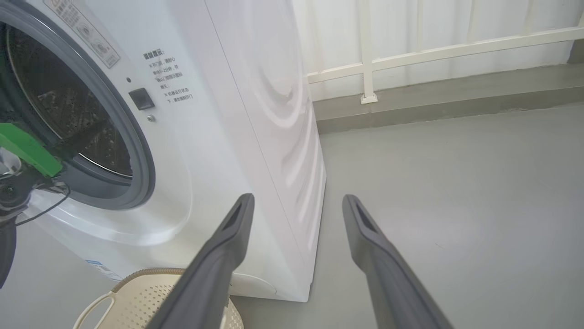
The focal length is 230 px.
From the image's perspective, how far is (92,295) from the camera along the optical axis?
0.65m

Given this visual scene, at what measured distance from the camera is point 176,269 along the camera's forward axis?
1.549 ft

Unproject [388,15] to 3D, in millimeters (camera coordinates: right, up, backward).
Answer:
(399, 687, -906)

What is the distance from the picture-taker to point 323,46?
100.6 cm

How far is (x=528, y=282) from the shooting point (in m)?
0.41

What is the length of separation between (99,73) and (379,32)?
1057 mm

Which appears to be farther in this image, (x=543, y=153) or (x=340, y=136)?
(x=340, y=136)

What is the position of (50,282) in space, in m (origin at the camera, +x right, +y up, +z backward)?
(-0.841, -0.348, -0.737)

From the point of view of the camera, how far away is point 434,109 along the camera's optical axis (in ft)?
3.08

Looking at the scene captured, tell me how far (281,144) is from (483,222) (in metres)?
0.53

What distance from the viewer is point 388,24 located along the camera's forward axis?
0.93 meters

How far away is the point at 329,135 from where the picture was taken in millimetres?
1117

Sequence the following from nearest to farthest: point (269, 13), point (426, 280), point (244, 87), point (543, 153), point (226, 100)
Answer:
point (226, 100) < point (244, 87) < point (269, 13) < point (426, 280) < point (543, 153)

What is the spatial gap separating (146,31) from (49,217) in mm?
523

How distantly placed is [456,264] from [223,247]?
0.57m

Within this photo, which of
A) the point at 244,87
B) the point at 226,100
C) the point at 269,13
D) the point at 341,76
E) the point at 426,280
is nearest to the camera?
the point at 226,100

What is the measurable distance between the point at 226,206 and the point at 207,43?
194mm

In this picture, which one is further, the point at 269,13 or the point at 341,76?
the point at 341,76

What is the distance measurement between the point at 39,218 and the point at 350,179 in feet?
2.75

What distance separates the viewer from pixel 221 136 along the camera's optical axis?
240mm

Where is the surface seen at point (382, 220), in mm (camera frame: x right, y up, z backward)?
(251, -105, -625)

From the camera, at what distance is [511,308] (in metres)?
0.39
